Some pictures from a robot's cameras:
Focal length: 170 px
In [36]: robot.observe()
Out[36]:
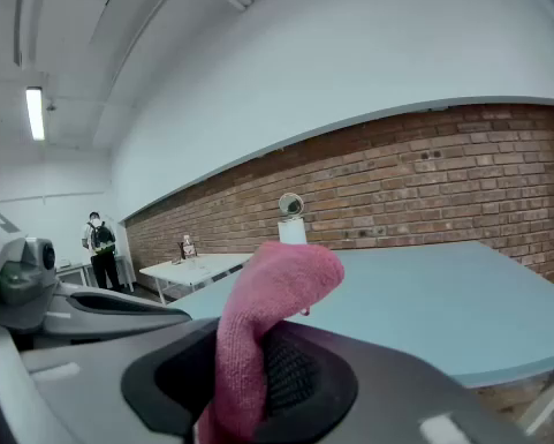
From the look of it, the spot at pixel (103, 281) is 1.7 m from the camera.
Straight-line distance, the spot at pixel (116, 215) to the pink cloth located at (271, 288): 4.1 m.
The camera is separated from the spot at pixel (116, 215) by 2.6 m.
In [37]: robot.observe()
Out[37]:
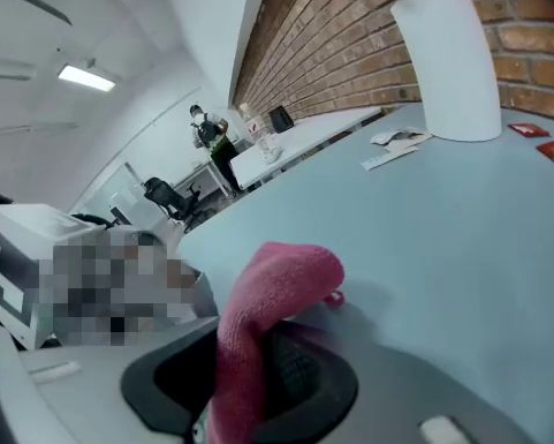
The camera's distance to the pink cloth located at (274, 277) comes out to 0.1 m.
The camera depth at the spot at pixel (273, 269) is 0.1 m.
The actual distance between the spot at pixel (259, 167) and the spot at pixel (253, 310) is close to 0.6 m.
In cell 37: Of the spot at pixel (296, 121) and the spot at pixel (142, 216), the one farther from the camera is the spot at pixel (142, 216).
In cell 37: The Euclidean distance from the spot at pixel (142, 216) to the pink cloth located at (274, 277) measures 4.4 m.
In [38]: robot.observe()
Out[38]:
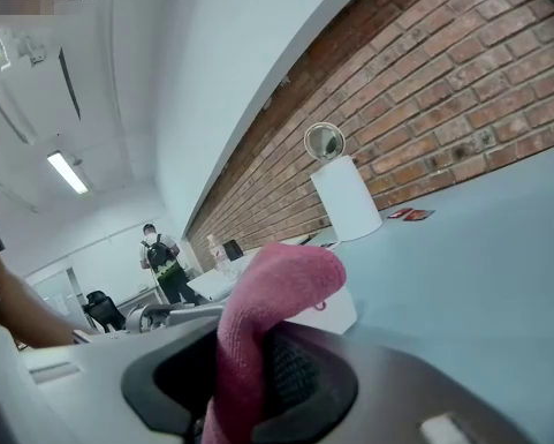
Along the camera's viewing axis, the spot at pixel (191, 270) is 3.3 m out.
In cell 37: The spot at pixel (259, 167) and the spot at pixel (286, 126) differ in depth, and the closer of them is the spot at pixel (259, 167).
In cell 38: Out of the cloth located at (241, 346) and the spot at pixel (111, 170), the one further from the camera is the spot at pixel (111, 170).
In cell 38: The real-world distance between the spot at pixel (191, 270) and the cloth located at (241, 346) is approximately 3.8 m.
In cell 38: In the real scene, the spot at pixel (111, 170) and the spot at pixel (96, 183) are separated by 0.5 m, point to point.
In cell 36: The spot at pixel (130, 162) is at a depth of 2.0 m.
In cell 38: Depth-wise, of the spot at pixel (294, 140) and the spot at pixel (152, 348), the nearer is the spot at pixel (152, 348).
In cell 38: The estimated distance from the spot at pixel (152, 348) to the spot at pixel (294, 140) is 0.9 m.
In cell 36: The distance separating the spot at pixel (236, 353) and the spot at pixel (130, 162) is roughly 3.1 m.
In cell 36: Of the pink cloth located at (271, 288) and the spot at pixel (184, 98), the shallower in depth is the pink cloth located at (271, 288).
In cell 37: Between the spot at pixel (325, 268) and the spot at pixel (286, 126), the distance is 1.1 m.
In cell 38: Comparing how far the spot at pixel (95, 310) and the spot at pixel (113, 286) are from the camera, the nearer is the spot at pixel (95, 310).
